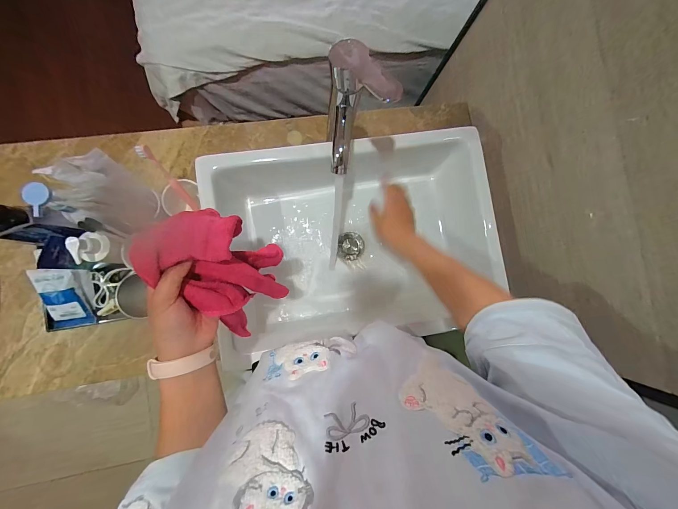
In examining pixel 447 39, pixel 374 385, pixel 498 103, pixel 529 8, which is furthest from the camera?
pixel 447 39

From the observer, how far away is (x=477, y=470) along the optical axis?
15.9 cm

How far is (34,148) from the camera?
0.594m

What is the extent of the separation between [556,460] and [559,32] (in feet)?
1.907

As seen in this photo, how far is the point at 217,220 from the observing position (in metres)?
0.289

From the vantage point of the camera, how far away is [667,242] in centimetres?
34.7

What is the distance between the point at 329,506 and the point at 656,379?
479 mm

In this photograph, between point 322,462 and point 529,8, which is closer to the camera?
point 322,462

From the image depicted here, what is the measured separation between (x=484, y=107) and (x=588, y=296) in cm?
44.2

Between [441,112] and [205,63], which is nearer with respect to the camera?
[441,112]

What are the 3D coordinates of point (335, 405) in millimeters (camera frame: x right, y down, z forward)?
(-3, 119, 223)

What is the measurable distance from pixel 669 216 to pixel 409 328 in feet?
1.165

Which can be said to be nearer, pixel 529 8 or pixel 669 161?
pixel 669 161

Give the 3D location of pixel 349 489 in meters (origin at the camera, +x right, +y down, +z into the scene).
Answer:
(0.007, 0.142, 0.173)

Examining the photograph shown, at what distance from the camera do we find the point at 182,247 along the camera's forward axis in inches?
10.53

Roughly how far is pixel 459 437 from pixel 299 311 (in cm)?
43.0

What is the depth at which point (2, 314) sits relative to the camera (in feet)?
1.867

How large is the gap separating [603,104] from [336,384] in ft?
1.679

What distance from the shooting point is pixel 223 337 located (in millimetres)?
461

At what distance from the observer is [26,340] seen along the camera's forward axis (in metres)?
0.573

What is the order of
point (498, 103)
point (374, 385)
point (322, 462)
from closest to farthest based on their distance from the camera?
point (322, 462) < point (374, 385) < point (498, 103)

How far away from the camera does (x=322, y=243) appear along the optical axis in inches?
23.47

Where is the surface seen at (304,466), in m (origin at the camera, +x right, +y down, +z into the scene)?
(-0.023, 0.139, 0.187)
